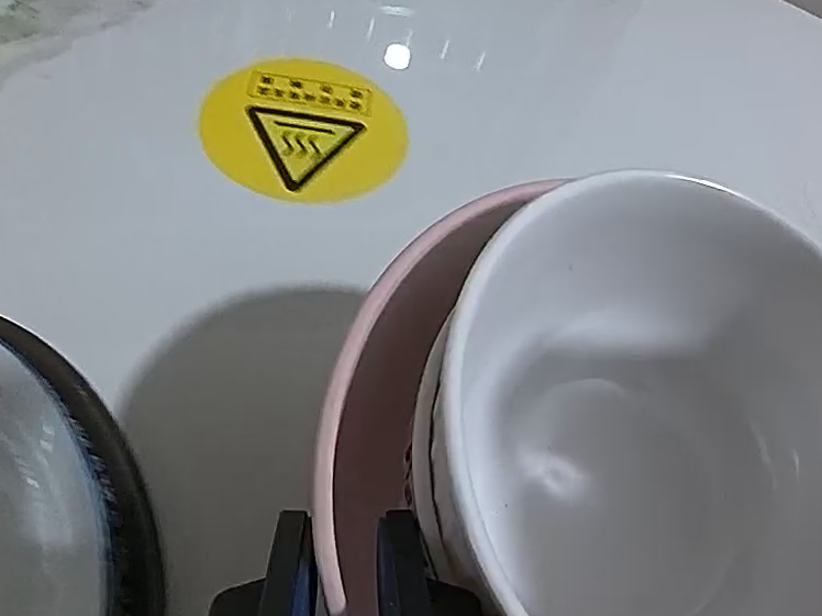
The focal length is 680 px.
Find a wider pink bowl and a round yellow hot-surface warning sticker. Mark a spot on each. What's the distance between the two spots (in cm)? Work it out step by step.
Wider pink bowl: at (368, 407), depth ≈ 12.7 cm
Round yellow hot-surface warning sticker: at (301, 130), depth ≈ 30.2 cm
Offset in the image plane ≈ 11.9 cm
Depth offset = 30.2 - 12.7 = 17.5 cm
Straight-line distance = sqrt(offset in the image plane^2 + depth offset^2) = sqrt(11.9^2 + 17.5^2) = 21.2 cm
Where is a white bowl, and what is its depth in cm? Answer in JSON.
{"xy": [686, 437], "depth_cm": 15.6}
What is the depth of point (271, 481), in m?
0.23
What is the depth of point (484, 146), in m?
0.32
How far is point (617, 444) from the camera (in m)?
0.16
